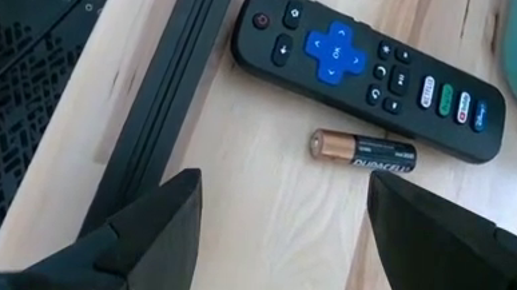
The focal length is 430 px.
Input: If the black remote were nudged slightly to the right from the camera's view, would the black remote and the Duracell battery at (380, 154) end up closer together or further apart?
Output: closer together
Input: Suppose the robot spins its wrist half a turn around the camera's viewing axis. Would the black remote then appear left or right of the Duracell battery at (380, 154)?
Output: right
